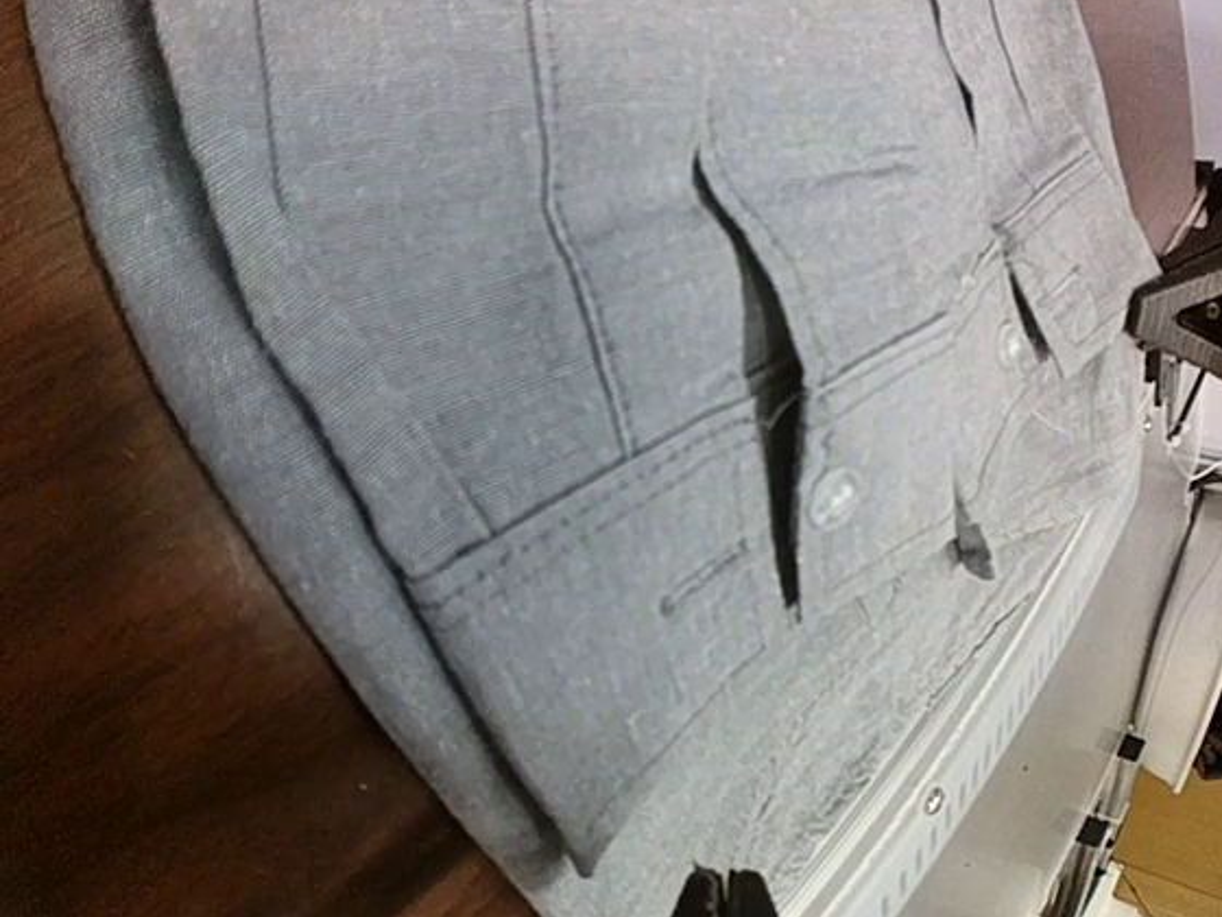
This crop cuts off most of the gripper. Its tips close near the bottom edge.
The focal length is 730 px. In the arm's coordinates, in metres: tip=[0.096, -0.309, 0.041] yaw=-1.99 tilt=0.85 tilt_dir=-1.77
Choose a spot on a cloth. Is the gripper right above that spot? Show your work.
Cloth: pixel (651, 867)
Going straight down, the gripper lands at: (611, 829)
Error right in the picture ~ 0.009 m
Error up in the picture ~ -0.015 m
Picture right, in the arm's axes = (cos(yaw), sin(yaw)) = (cos(-1.99), sin(-1.99)) = (-0.407, -0.913)
Picture up, in the arm's axes = (-sin(yaw), cos(yaw)) = (0.913, -0.407)
Move = error right * picture right + error up * picture up = 0.009 * (-0.407, -0.913) + (-0.015) * (0.913, -0.407) = (-0.017, -0.002) m
Target = tip + move = (0.096, -0.309) + (-0.017, -0.002) = (0.079, -0.311) m
Length of the move = sqrt((-0.017)**2 + (-0.002)**2) = 0.017 m
Lined up (within 0.02 m)? 0.017 < 0.02, so yes
